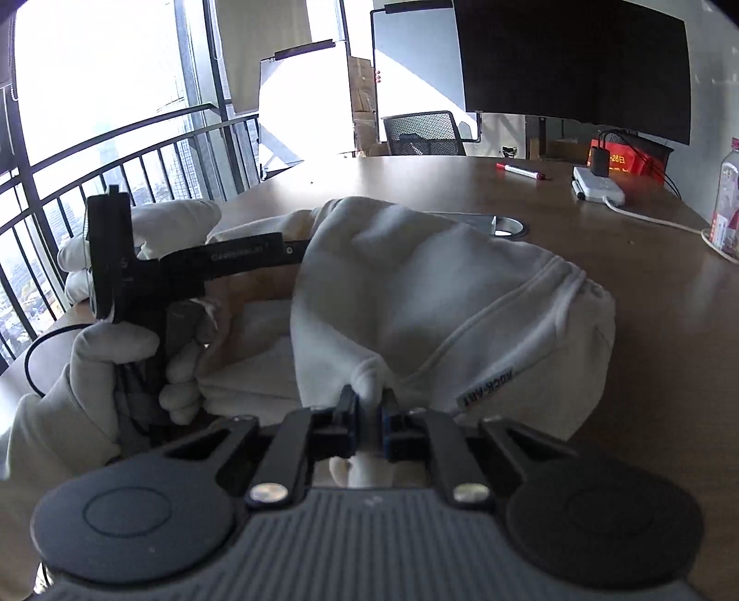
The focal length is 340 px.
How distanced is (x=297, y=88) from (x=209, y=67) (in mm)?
624

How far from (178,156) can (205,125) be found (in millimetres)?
425

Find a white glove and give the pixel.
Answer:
(116,352)

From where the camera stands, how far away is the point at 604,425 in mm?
243

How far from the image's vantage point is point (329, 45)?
1.731 m

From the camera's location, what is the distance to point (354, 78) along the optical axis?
1783 millimetres

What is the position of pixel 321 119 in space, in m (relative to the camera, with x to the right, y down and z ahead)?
(-0.298, -1.196, 1.874)

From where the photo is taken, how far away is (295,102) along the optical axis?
1.859 meters

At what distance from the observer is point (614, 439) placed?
0.228 metres

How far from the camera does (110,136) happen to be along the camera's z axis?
1.180 metres

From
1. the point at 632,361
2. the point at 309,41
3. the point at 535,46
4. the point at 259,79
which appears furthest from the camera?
the point at 309,41

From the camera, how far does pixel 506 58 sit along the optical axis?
1.311 m

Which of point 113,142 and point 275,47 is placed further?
point 275,47

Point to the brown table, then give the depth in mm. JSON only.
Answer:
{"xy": [601, 259], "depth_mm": 478}

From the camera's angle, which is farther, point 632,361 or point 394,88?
point 394,88

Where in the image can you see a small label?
[485, 393]

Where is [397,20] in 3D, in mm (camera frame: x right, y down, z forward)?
(170, -1758, 1492)

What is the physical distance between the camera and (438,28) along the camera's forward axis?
1.442 m

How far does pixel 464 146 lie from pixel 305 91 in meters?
1.062

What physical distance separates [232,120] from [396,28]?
3.881 ft

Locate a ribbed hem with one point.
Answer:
[578, 278]

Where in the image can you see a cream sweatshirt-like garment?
(439, 296)
